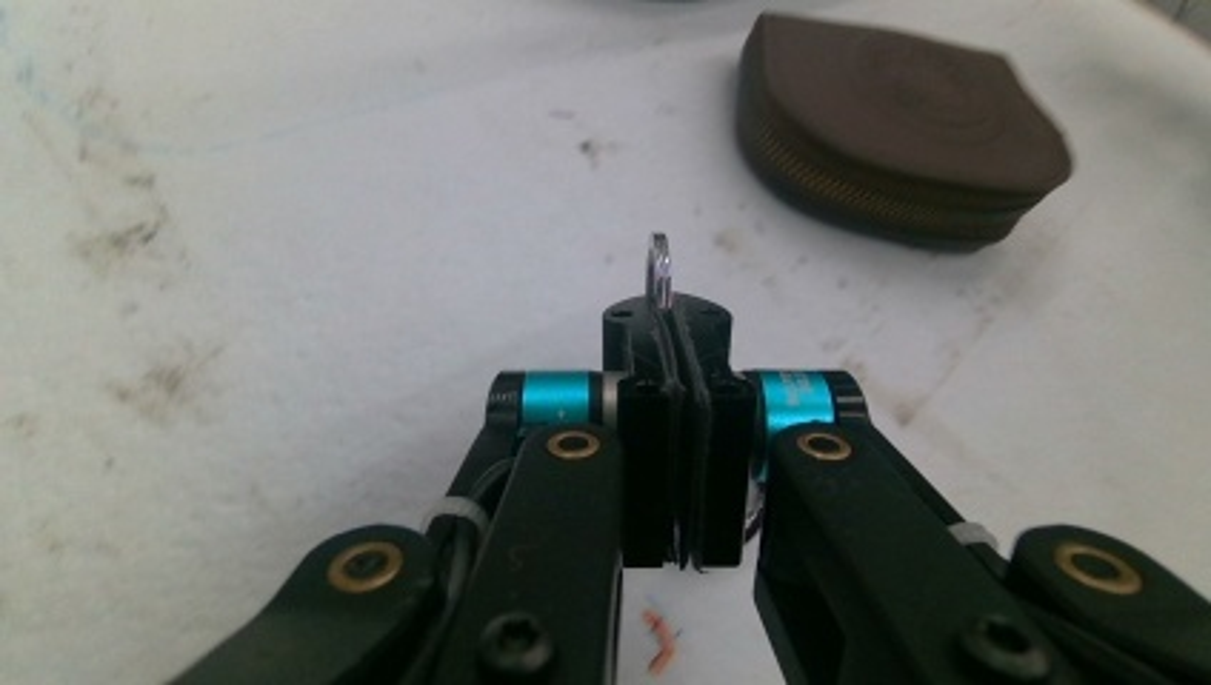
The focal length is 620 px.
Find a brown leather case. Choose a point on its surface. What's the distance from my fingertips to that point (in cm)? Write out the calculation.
Where the fingertips would meet: at (658, 383), depth ~ 11.4 cm
Brown leather case: at (901, 138), depth ~ 18.8 cm
Forward = object depth - fingertip depth = 18.8 - 11.4 = 7.4 cm
Right of the fingertips ~ 8.1 cm
Down from the fingertips ~ -7.0 cm
Distance = sqrt(forward**2 + right**2 + down**2) = sqrt(7.4**2 + 8.1**2 + (-7.0)**2) = 13.0 cm
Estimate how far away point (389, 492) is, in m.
0.121
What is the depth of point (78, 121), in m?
0.146
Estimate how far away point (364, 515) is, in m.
0.117
